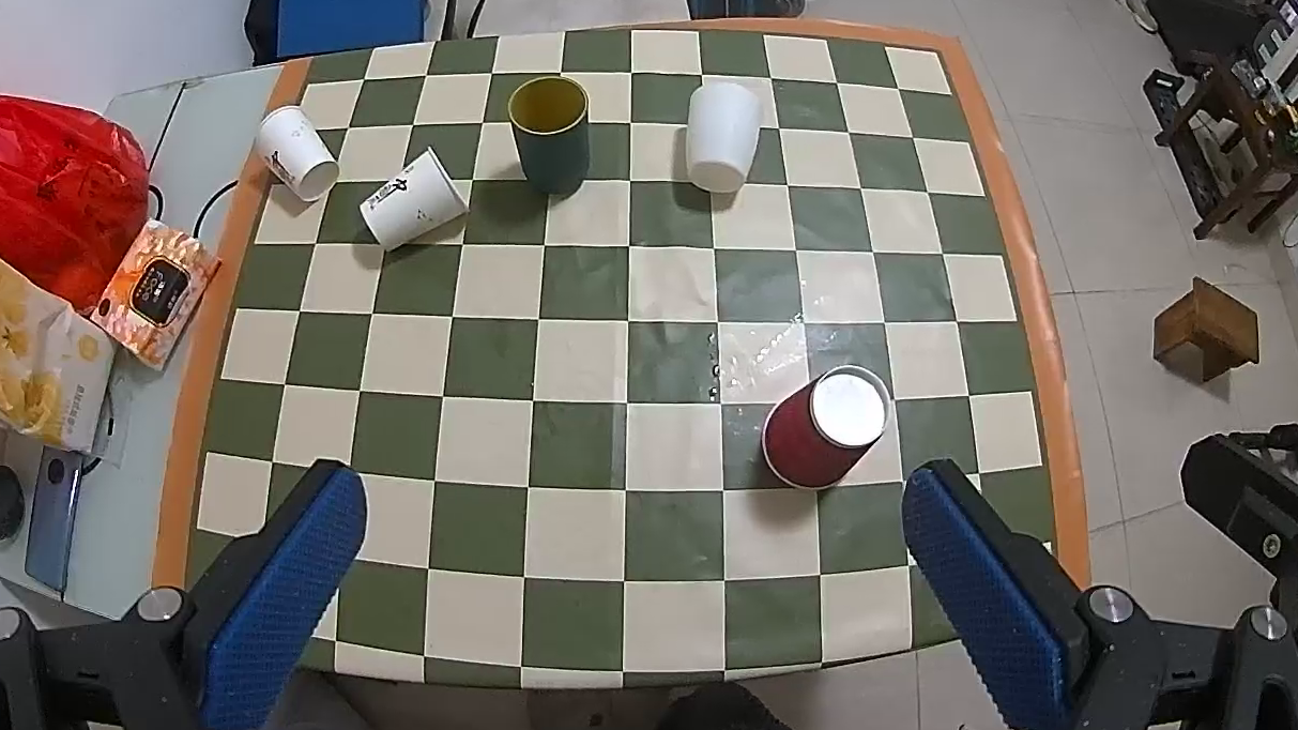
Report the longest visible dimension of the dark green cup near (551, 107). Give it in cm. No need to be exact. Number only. 11
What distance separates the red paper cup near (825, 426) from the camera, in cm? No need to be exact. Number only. 45
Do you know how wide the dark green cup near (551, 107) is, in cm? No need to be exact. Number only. 7
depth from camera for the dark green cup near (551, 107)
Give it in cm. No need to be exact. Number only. 61
